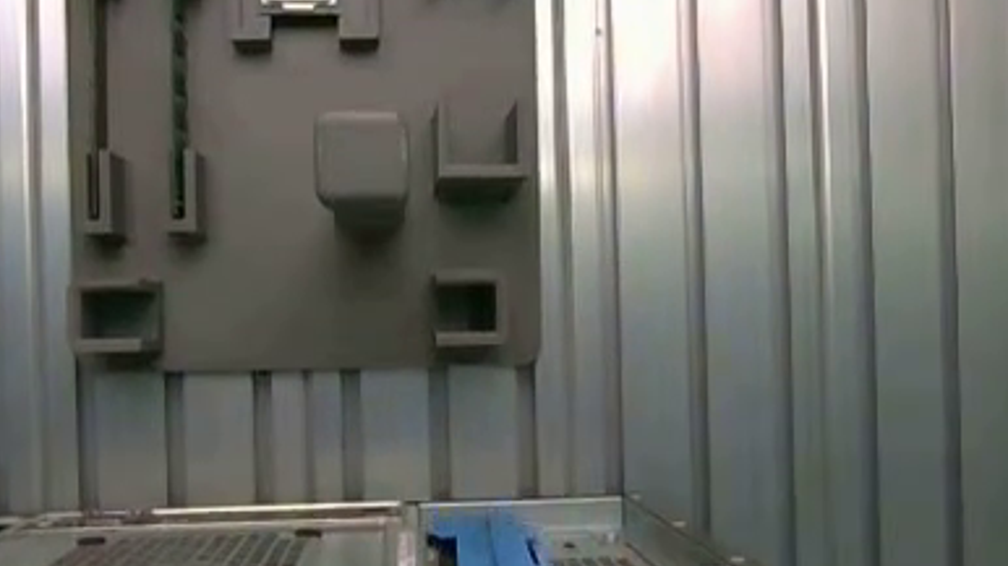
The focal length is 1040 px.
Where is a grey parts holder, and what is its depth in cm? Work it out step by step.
Position in the image: (301, 58)
Opposite edges: (72, 126), (534, 122)
Size in pixels = √((534 - 72)² + (126 - 122)²) = 462 px
True size ≈ 20.2 cm
Distance = focal length × true size / size in pixels = 1040 × 20.2 / 462 = 45.5 cm
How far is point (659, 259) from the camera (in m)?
0.47
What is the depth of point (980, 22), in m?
0.48
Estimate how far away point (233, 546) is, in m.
0.37
